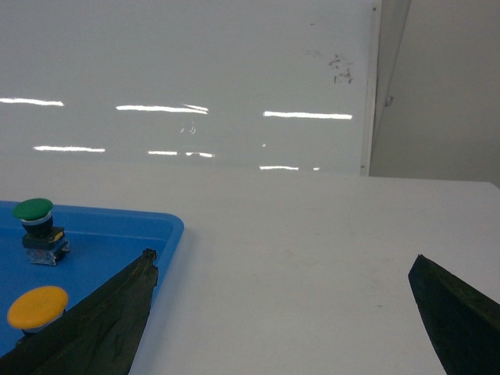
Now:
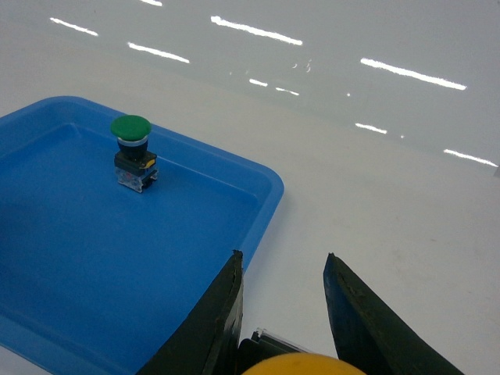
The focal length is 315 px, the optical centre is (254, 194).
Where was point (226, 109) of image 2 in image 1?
[130, 178]
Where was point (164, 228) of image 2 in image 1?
[82, 288]
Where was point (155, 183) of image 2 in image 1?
[69, 254]
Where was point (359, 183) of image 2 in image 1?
[253, 207]
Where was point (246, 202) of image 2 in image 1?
[156, 247]
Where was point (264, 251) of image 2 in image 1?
[176, 281]
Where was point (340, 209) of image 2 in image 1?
[239, 231]
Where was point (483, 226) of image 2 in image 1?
[354, 213]
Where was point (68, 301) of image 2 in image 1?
out of view
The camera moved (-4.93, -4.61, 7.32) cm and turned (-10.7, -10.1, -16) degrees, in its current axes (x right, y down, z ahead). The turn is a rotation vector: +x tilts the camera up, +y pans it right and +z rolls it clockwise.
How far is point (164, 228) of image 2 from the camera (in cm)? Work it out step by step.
Same point in image 1: (82, 288)
Lens distortion: small
Without the rotation = (82, 288) rotated by (10.7, 10.1, 16) degrees = (142, 184)
Shift in y = 184 - 228 = -44 px
Pixels from centre = 184 - 194 = -10 px
Depth = (focal length * move down - pixels from centre * move ahead) / shift = (315 * (-4.61) - (-10) * 7.32) / (-44) = (-1452.15 - (-73.2)) / (-44) = -1378.95 / (-44) = 31.3 cm
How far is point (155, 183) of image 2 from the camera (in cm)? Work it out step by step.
Same point in image 1: (69, 254)
Lens distortion: small
Without the rotation = (69, 254) rotated by (10.7, 10.1, 16) degrees = (137, 151)
Shift in y = 151 - 183 = -32 px
Pixels from centre = 151 - 194 = -43 px
Depth = (focal length * move down - pixels from centre * move ahead) / shift = (315 * (-4.61) - (-43) * 7.32) / (-32) = (-1452.15 - (-314.76)) / (-32) = -1137.39 / (-32) = 35.5 cm
